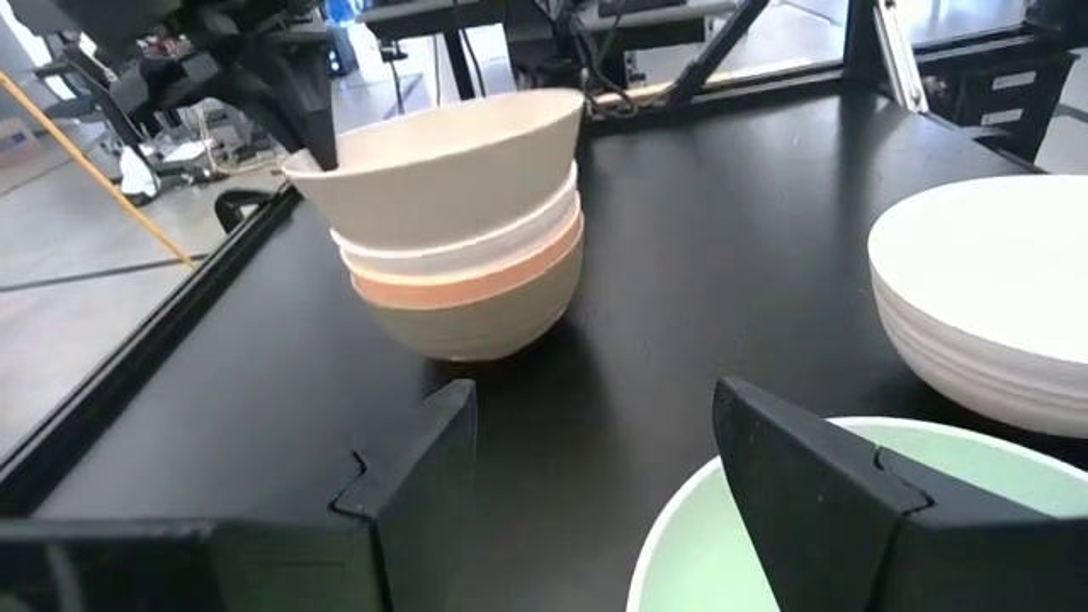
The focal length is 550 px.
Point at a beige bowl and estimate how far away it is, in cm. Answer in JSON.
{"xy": [451, 169], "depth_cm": 26.0}
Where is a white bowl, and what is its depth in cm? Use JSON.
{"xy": [512, 240], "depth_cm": 29.7}
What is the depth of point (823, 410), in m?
0.288
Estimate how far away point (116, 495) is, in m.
0.338
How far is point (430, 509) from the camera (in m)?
0.076
